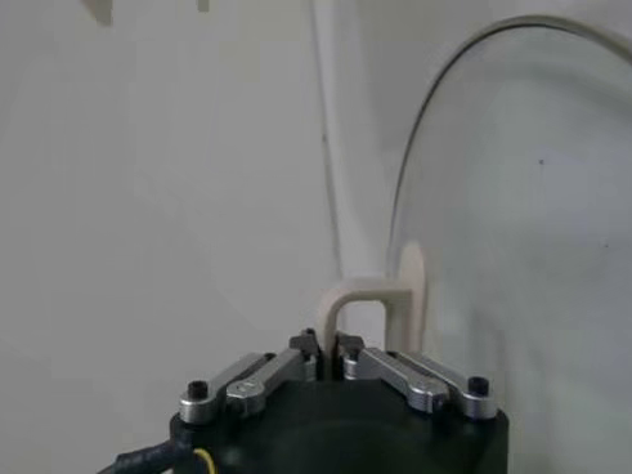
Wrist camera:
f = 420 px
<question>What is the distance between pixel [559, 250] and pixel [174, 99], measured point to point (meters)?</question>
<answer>0.468 m</answer>
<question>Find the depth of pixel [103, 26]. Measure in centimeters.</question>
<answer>49.3 cm</answer>
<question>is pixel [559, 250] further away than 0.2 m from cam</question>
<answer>no</answer>
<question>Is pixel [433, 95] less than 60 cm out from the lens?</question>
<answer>yes</answer>
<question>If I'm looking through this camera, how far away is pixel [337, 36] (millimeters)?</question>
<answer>431 mm</answer>
